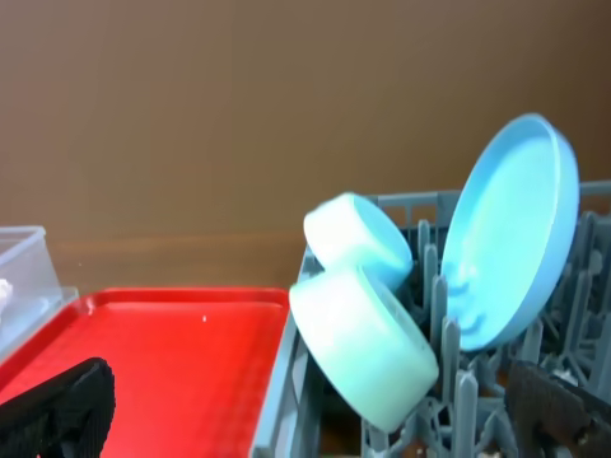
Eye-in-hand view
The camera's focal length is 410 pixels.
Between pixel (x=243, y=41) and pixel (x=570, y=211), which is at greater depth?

Pixel (x=243, y=41)

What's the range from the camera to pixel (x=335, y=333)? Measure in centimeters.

24.5 cm

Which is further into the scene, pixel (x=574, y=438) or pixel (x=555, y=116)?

Pixel (x=555, y=116)

